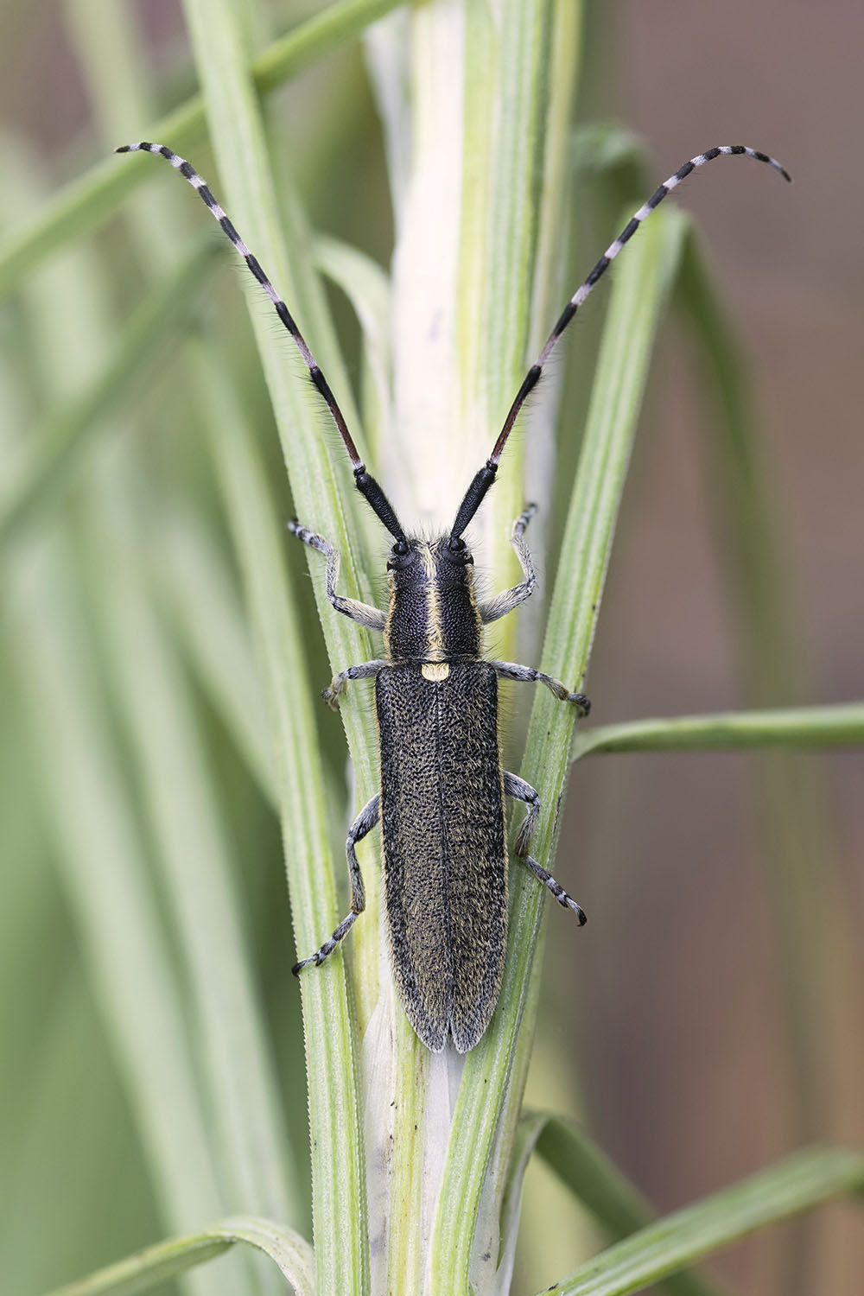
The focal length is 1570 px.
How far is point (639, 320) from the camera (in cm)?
4.3
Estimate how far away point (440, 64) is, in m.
0.047
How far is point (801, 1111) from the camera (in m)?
0.070
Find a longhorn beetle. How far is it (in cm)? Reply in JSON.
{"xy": [441, 713], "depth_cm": 5.2}
